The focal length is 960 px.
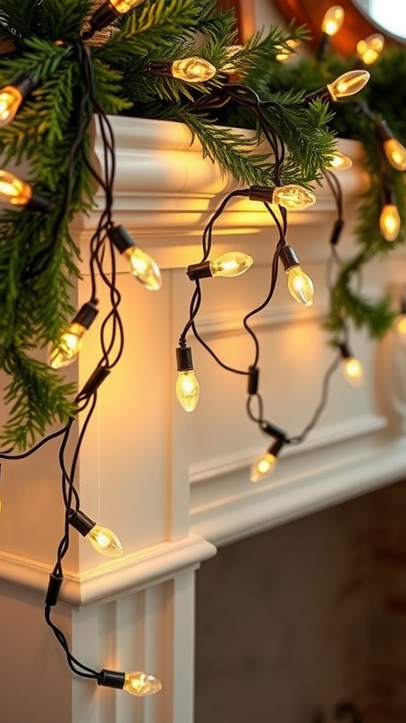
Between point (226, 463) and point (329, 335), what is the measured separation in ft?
0.84

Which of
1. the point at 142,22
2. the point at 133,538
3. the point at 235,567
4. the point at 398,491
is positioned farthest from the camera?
the point at 398,491

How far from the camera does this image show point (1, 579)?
2.95 ft

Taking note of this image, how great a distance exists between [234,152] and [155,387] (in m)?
0.24

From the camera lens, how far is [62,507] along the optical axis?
0.85 meters

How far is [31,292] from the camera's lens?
0.71 m

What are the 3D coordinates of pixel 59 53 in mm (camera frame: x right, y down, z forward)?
(-103, -221, 684)

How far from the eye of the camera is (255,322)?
110 centimetres

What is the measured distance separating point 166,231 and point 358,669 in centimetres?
155

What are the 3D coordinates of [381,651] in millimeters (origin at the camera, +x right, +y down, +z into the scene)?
(398, 645, 2156)

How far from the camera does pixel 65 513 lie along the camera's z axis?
0.83 metres

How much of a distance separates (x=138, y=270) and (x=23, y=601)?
40 cm

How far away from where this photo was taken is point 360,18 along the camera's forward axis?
142cm

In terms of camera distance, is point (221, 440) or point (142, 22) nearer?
point (142, 22)

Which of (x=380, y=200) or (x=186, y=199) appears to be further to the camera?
(x=380, y=200)

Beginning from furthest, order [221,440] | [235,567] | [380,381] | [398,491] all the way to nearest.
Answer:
[398,491] → [235,567] → [380,381] → [221,440]

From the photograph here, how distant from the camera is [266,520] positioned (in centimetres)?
116

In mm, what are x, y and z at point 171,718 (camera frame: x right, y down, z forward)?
(-33, 366, 992)

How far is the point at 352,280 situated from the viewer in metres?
1.28

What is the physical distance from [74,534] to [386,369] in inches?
26.6

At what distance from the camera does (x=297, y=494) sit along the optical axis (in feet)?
4.00

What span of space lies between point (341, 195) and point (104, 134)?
0.45 meters
